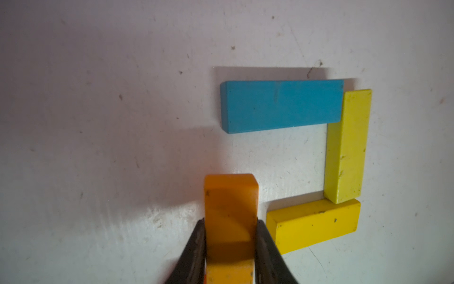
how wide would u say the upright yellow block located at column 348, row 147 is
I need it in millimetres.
32mm.

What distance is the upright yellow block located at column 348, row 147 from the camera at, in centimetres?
12.5cm.

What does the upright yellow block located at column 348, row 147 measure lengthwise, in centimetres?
8.6cm.

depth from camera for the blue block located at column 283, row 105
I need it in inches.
3.9in.

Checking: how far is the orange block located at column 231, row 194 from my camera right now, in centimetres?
7.9cm.

